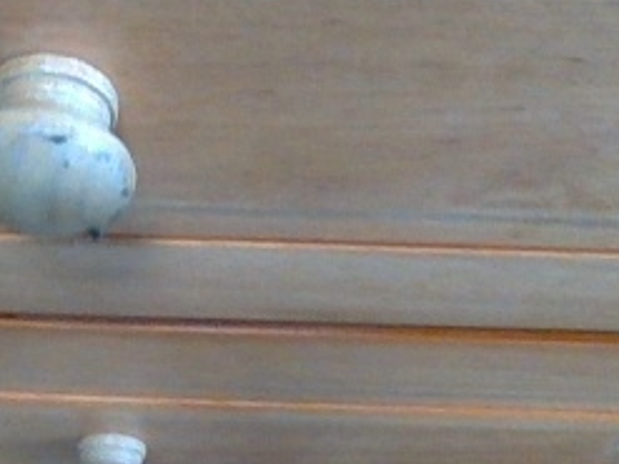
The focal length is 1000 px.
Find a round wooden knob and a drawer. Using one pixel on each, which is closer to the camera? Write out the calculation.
Round wooden knob: pixel (41, 166), depth ≈ 13.0 cm
Drawer: pixel (264, 422), depth ≈ 25.3 cm
Compare the depths: 13.0 < 25.3
Closer to the camera: round wooden knob
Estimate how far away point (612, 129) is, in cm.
14.7
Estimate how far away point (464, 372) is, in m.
0.224
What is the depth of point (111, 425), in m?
0.259
